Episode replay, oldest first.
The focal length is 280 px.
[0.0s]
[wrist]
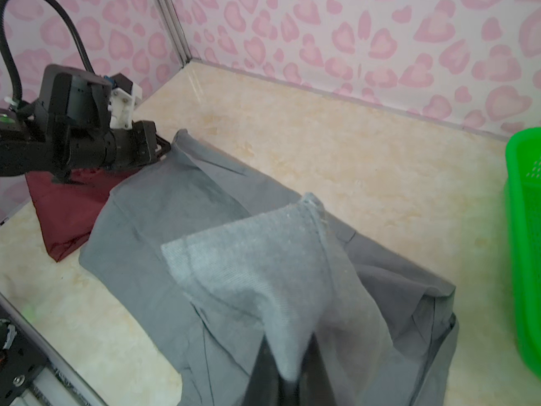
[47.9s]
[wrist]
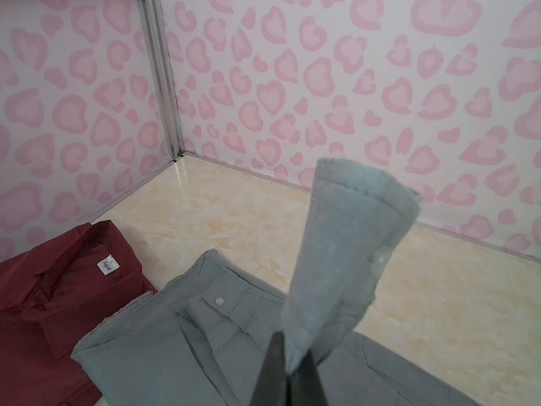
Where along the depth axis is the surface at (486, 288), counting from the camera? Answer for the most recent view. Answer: Around 47.3 cm.
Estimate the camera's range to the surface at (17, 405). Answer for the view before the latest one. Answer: Around 43.2 cm.
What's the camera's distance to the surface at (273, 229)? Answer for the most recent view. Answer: Around 57.7 cm.
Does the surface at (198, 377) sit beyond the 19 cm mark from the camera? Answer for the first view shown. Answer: Yes.
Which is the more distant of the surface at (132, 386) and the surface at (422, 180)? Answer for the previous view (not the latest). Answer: The surface at (422, 180).
